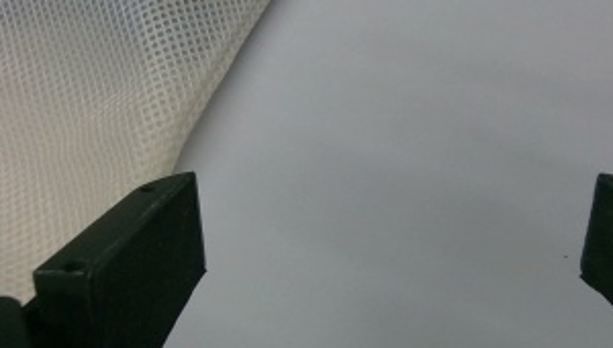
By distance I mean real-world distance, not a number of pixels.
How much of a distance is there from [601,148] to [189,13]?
201 millimetres

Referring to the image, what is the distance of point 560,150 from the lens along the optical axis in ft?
0.62

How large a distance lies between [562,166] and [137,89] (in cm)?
19.1

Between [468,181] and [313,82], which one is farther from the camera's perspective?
[313,82]

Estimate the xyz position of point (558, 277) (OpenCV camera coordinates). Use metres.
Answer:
(0.099, 0.041, 0.165)

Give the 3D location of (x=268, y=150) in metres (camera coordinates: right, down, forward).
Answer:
(-0.017, -0.011, 0.207)

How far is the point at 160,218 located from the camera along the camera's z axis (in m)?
0.08

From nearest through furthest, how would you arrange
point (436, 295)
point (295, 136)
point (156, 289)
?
point (156, 289)
point (436, 295)
point (295, 136)

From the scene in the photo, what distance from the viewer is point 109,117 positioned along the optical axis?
8.09 inches

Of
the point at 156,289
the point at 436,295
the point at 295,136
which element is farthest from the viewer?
the point at 295,136

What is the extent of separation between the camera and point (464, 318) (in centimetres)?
16.4

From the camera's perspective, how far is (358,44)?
0.750 feet

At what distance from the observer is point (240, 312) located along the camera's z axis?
0.18 meters

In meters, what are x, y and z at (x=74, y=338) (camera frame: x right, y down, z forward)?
(-0.032, 0.023, 0.067)

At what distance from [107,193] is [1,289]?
0.05m

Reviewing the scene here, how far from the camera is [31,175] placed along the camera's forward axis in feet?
0.69

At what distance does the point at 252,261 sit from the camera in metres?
0.18

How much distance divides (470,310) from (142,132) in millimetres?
154

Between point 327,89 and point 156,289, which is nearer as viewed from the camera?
point 156,289

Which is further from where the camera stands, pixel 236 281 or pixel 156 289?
pixel 236 281

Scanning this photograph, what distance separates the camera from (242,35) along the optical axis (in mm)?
227

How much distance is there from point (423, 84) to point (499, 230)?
3.12 inches

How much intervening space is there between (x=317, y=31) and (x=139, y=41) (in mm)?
87
